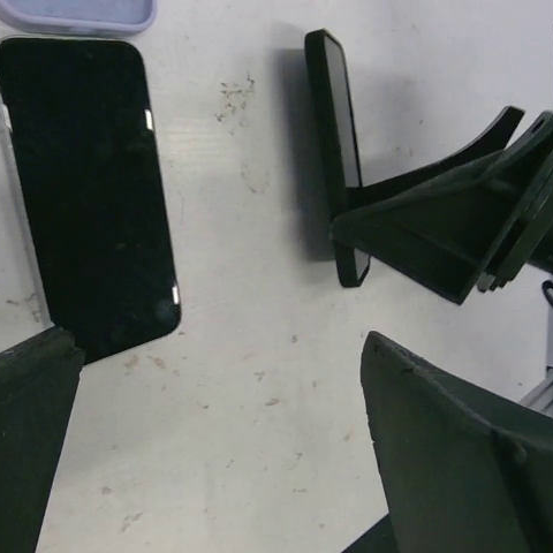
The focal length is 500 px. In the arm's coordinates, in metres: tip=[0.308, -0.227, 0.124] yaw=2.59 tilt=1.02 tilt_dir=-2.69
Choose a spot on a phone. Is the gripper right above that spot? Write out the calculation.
Phone: at (77, 115)
Going straight down, the gripper lands at: (70, 304)
Offset right in the picture ≈ 0.003 m
Offset up in the picture ≈ 0.085 m
Picture right, in the arm's axes = (cos(yaw), sin(yaw)) = (cos(2.59), sin(2.59)) = (-0.852, 0.524)
Picture up, in the arm's axes = (-sin(yaw), cos(yaw)) = (-0.524, -0.852)
Move = offset right × picture right + offset up × picture up = 0.003 × (-0.852, 0.524) + 0.085 × (-0.524, -0.852) = (-0.047, -0.071) m
Target = tip + move = (0.308, -0.227) + (-0.047, -0.071) = (0.261, -0.298) m
Distance to move = √((-0.047)² + (-0.071)²) = 0.085 m
Lined up (within 0.02 m)? 0.085 ≥ 0.02, so no
